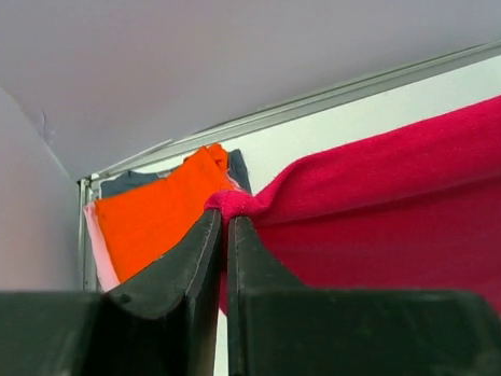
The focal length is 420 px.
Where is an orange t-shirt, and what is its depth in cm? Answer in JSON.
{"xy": [142, 222], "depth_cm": 67.3}
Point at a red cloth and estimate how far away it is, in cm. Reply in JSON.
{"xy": [470, 198], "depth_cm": 17.7}
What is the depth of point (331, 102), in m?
0.853
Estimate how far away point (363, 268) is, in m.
0.185
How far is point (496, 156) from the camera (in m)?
0.159
